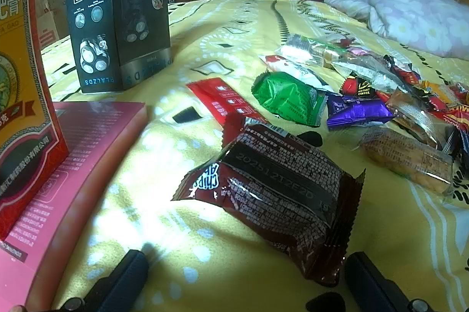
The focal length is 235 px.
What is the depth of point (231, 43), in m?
0.321
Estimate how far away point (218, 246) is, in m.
0.113
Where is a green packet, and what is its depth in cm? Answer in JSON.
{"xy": [287, 96], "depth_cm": 18.1}
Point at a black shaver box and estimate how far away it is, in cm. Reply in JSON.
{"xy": [116, 17], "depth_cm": 15.4}
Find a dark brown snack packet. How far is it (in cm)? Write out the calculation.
Pixel: (276, 196)
Edge pixels: (211, 160), (351, 233)
Size in pixels = √((351 − 211)² + (233 − 160)²) = 158 px
Real size ≈ 8.0 cm
Distance = focal length × real size ÷ size in pixels = 235 × 8.0 ÷ 158 = 11.9 cm
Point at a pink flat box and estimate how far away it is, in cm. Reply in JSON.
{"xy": [55, 192], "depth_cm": 10.7}
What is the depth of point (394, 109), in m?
0.176
